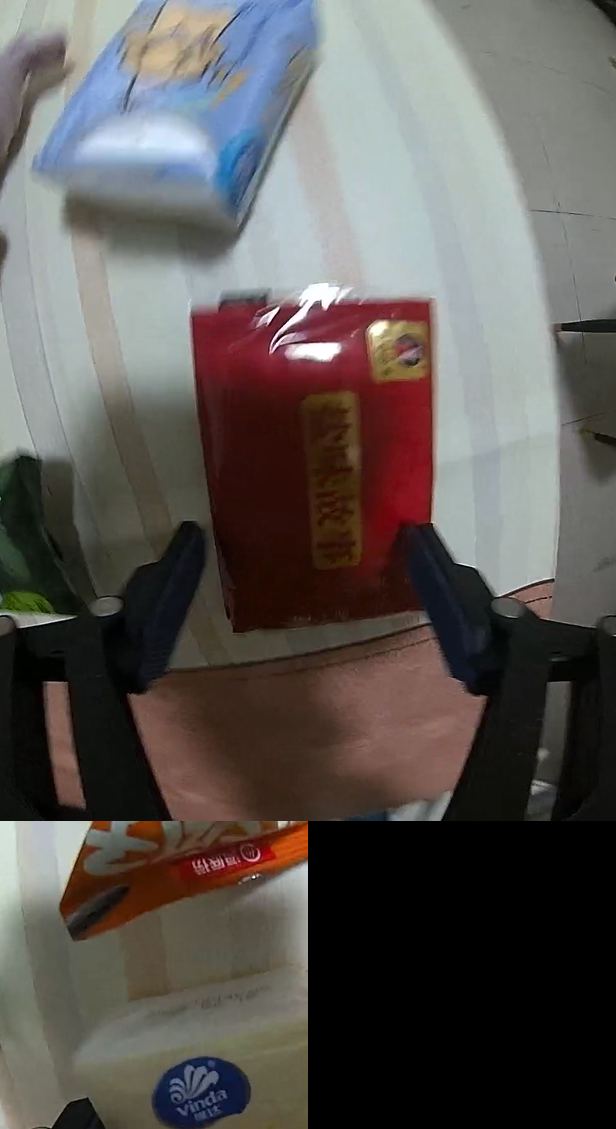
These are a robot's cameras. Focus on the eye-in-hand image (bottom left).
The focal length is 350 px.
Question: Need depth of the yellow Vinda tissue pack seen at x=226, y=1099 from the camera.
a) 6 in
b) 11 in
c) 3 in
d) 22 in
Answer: c

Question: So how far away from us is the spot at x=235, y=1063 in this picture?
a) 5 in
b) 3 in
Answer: b

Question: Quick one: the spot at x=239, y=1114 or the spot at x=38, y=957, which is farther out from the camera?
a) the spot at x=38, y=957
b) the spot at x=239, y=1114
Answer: a

